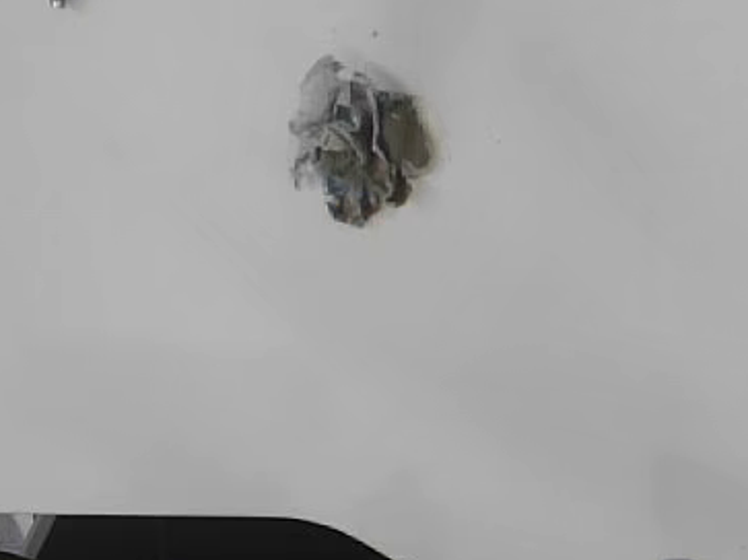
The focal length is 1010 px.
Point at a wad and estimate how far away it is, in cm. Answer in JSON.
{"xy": [359, 141], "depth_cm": 24.5}
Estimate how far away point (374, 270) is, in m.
0.278
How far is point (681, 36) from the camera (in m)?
0.249
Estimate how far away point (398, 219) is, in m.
0.273
